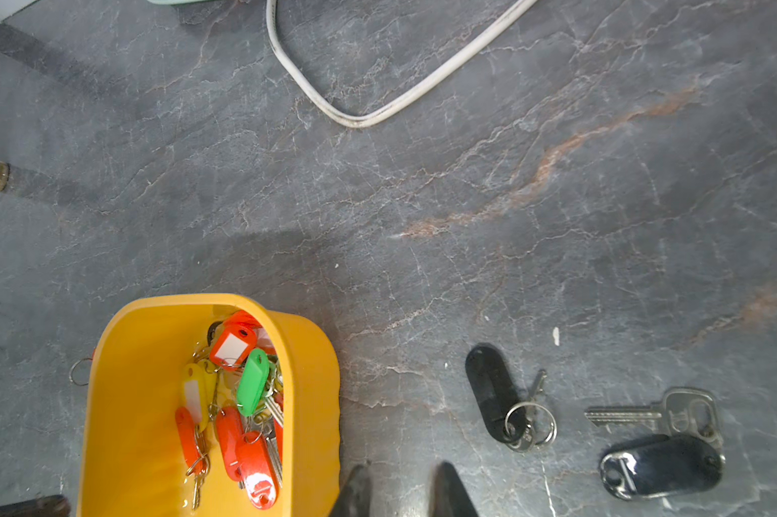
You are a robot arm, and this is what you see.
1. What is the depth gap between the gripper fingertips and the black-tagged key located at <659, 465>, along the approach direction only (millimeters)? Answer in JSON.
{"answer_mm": 43}
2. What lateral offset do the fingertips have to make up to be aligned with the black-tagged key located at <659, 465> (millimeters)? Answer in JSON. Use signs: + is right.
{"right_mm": 118}
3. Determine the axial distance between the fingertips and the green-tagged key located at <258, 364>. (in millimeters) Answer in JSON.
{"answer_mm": 121}
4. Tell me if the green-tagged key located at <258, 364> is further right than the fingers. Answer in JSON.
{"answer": false}
